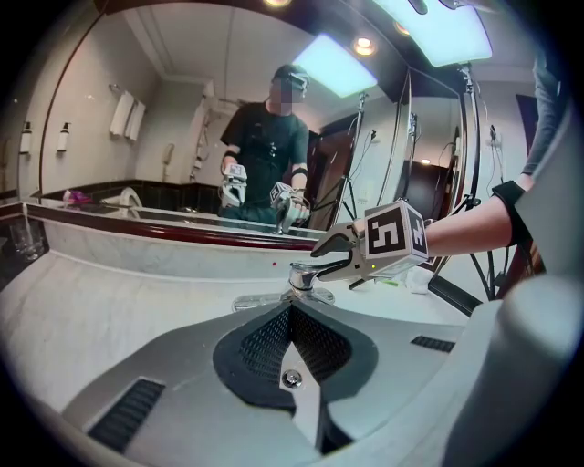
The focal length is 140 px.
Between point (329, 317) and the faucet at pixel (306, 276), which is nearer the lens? point (329, 317)
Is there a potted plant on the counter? No, there is no potted plant on the counter.
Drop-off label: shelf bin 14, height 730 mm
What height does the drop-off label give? 730 mm
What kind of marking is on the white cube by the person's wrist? Black-and-white square marker patterns
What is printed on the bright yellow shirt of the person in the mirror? The shirt of the person in the mirror is black, not bright yellow.
